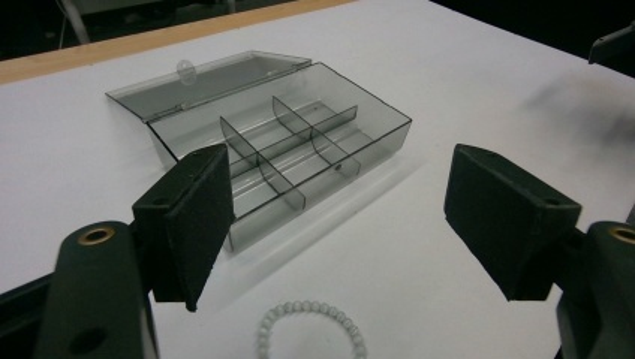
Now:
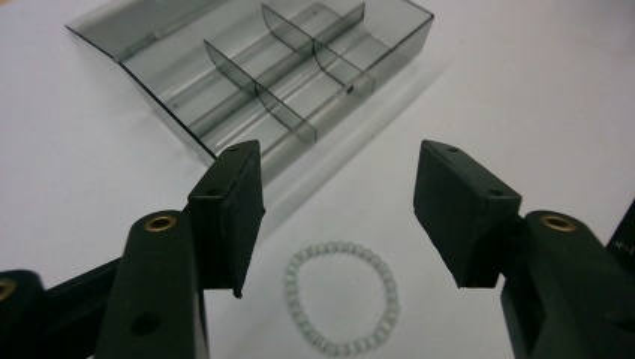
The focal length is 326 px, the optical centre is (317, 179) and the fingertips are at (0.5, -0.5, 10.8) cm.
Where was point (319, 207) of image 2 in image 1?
[300, 268]
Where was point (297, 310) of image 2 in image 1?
out of view
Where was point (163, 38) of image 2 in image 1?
[188, 109]
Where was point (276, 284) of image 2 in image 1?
[249, 337]
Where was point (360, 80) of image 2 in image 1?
[346, 161]
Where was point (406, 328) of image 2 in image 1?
out of view
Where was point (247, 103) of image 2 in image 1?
[248, 171]
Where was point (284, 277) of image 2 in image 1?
[258, 330]
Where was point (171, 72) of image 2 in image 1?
[187, 138]
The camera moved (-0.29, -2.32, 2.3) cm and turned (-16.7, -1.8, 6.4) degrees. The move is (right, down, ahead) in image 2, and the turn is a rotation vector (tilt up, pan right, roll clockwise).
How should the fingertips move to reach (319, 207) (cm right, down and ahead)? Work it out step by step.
Match in image 1: (300, 268)
Lens distortion: small
Corrected for the turn = (300, 268) rotated by (16.7, 1.8, -6.4) degrees = (315, 172)
Parallax in y = 172 - 207 = -35 px
Pixels from centre = 172 - 179 = -7 px
Depth = (focal length × move down - pixels from centre × move ahead) / parallax = (326 × (-2.32) - (-7) × 2.3) / (-35) = (-756.32 - (-16.1)) / (-35) = -740.22 / (-35) = 21.1 cm
Right of the camera = (x - centre x) × depth / focal length = (319 - 317) × 21.1 / 326 = 0.1 cm
Down from the camera = (y - centre y) × depth / focal length = (207 - 179) × 21.1 / 326 = 1.8 cm
Offset = (right, down, depth) - fingertips = (0.1, 1.8, 21.1) - (0.5, -0.5, 10.8) = (-0.4, 2.3, 10.3) cm
If I closed now, would that point be between the fingertips? no
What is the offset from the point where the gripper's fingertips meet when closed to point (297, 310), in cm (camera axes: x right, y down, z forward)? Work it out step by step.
Match in image 1: out of view, so can't triangulate
Depth ≈ 18.3 cm
Right of the camera = (x - centre x) × depth / focal length = (297 - 317) × 18.3 / 326 = -1.1 cm
Down from the camera = (y - centre y) × depth / focal length = (310 - 179) × 18.3 / 326 = 7.4 cm
Offset = (right, down, depth) - fingertips = (-1.1, 7.4, 18.3) - (0.5, -0.5, 10.8) = (-1.6, 7.9, 7.5) cm
If I closed now, would that point be between the fingertips? no
